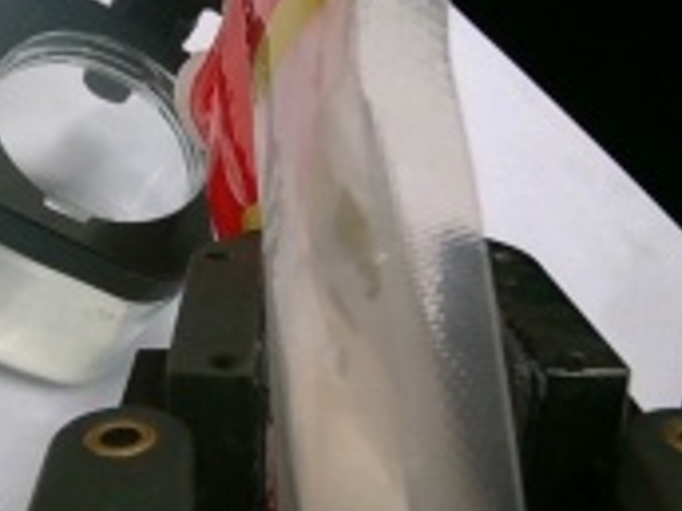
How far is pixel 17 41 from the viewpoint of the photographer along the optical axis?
0.680ft

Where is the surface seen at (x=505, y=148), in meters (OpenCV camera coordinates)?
(0.080, -0.052, 0.436)

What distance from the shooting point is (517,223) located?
1.361 ft

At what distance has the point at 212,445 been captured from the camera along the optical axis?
0.08m

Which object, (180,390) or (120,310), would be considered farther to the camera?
(120,310)

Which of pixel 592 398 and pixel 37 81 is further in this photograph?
pixel 37 81

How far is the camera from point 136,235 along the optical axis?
0.20 metres

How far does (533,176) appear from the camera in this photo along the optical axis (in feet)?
1.44

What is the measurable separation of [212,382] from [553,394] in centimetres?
3.1

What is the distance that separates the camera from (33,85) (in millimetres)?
305

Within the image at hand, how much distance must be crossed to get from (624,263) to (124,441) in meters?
0.41

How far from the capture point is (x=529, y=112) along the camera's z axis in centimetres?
46.1

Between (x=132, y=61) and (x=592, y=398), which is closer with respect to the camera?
(x=592, y=398)

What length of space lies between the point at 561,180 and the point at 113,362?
0.27 m

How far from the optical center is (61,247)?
19.1cm

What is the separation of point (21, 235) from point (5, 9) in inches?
2.39

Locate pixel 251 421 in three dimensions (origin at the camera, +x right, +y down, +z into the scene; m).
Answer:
(-0.008, 0.016, 0.079)

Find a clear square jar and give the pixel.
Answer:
(33,223)
